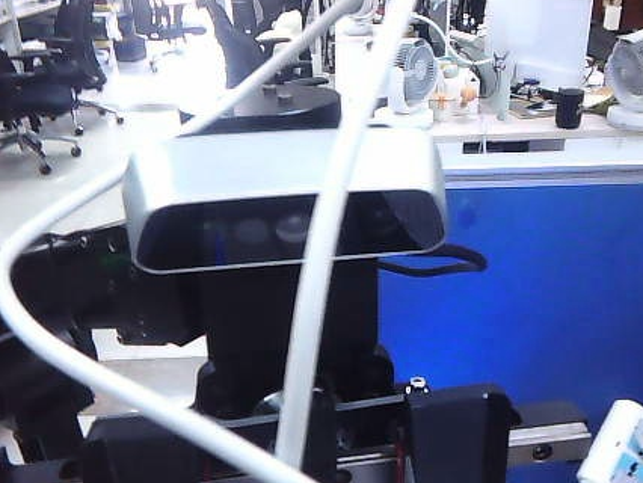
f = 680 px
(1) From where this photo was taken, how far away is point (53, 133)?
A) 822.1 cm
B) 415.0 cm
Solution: B
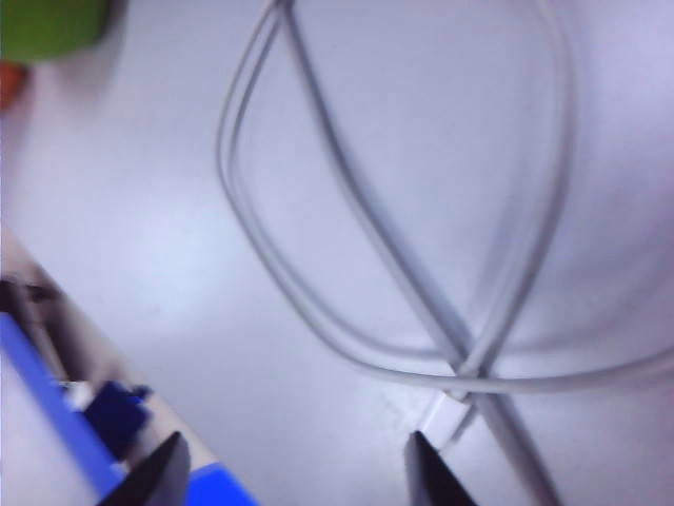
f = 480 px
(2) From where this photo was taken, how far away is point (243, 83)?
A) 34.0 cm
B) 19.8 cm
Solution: B
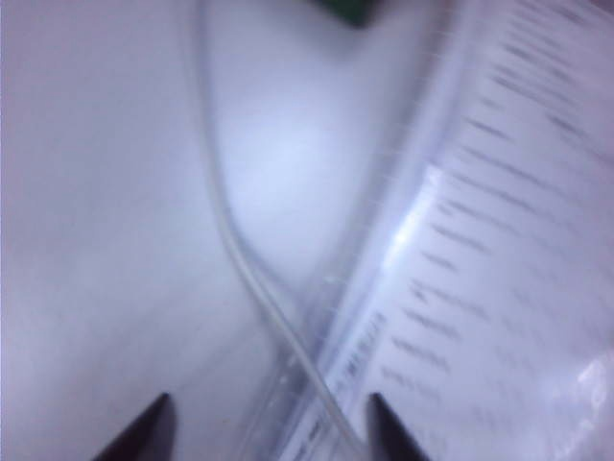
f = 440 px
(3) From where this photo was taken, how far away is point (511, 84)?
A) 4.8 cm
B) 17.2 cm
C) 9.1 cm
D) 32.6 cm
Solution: B
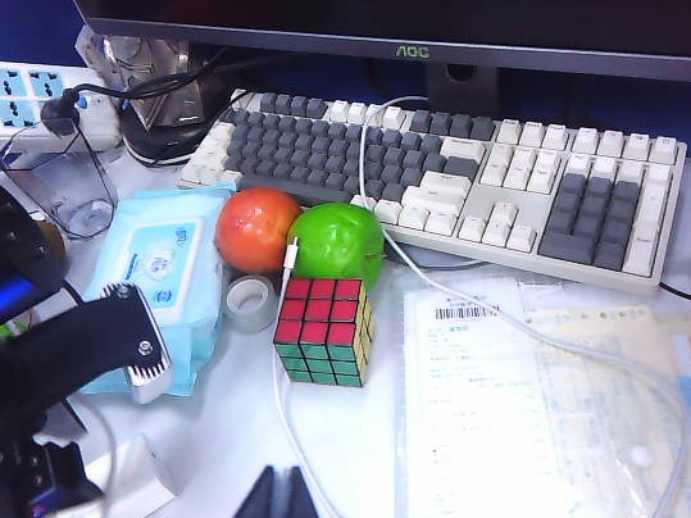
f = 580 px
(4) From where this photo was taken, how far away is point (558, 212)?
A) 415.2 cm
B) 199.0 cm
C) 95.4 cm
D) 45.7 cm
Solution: D
